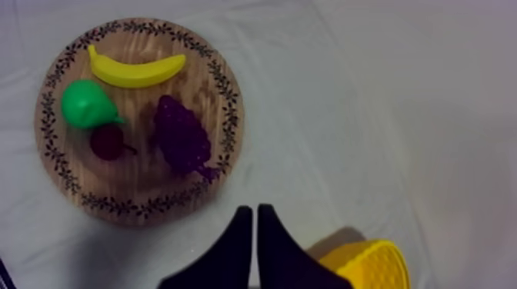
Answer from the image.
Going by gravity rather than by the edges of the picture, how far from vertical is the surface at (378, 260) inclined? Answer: 8 degrees
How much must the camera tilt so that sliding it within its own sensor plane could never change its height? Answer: 25 degrees
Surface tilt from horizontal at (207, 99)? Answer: 9 degrees
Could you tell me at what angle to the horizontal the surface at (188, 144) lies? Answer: 2 degrees
